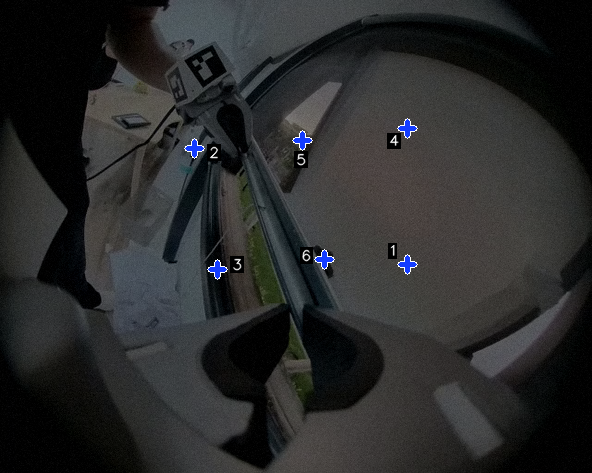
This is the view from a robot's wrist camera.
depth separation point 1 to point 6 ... 196 millimetres
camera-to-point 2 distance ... 1693 millimetres
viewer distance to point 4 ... 251 millimetres
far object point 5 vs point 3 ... Point 5
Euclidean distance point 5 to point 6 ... 477 millimetres
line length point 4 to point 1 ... 347 millimetres
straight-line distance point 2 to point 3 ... 2511 millimetres
